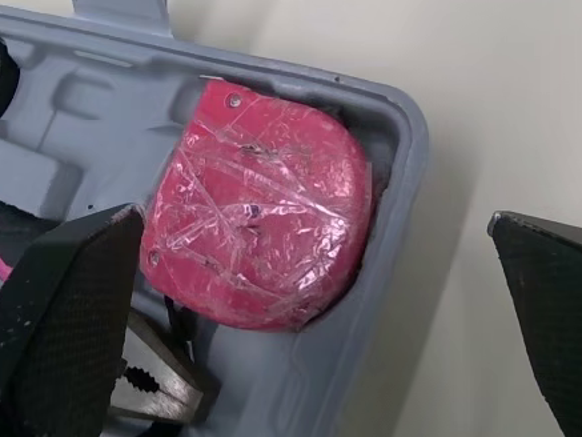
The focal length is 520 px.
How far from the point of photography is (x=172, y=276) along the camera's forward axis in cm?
13.0

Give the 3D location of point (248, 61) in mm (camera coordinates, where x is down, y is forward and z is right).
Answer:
(-42, 137, -12)

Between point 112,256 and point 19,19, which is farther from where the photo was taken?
point 19,19

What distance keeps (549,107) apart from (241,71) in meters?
0.082

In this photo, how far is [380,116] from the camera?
4.89 inches

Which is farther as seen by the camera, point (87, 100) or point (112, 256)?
point (87, 100)

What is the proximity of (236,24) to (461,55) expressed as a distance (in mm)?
74

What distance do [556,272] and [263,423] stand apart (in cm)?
7.8

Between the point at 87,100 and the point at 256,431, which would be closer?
the point at 256,431

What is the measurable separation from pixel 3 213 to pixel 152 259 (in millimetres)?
58

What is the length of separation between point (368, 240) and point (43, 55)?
13.7 cm

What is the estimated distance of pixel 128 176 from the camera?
15.5 centimetres

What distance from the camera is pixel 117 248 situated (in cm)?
8.7

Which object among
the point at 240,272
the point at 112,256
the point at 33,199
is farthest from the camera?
the point at 33,199

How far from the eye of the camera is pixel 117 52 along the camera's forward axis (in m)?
0.158

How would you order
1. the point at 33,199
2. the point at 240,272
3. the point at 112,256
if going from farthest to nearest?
1. the point at 33,199
2. the point at 240,272
3. the point at 112,256

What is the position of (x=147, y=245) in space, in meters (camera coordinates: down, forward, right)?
(0.007, 0.136, -0.038)

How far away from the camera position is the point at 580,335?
0.075 m

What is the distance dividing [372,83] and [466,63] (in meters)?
0.038

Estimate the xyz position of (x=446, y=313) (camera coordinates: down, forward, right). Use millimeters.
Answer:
(24, 130, 39)

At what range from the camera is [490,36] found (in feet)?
0.471

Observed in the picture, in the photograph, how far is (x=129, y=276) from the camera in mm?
93

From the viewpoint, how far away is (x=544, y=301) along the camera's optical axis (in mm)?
84
